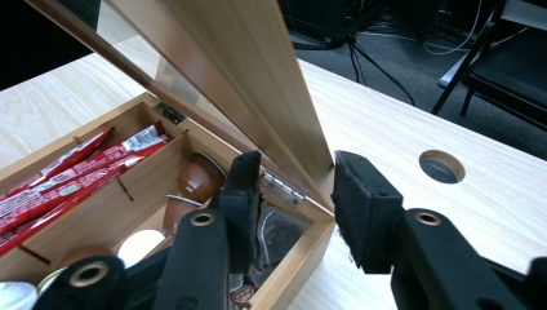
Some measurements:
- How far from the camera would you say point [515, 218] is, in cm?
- The camera is 27.8 cm from point [515, 218].
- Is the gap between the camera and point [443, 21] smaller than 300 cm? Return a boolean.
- true
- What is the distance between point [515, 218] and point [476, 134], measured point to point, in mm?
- It's about 120 mm.
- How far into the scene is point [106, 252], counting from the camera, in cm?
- Depth: 21.6 cm.
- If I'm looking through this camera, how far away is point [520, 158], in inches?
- The depth is 13.0 in.
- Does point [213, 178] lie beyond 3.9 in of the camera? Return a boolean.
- true
